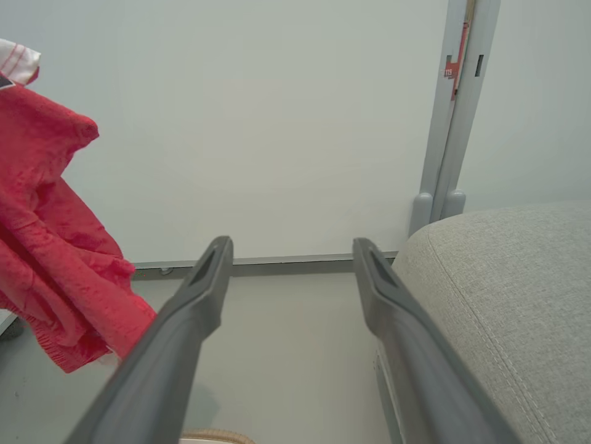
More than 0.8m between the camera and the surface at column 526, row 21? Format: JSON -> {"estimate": false}
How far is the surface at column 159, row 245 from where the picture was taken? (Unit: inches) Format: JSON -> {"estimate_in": 27.3}
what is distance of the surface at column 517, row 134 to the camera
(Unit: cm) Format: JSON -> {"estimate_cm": 55.8}
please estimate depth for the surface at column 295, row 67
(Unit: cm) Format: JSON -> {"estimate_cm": 50.2}
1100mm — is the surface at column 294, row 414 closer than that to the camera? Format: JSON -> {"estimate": true}
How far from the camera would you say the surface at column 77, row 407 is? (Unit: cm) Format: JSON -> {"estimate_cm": 50.6}
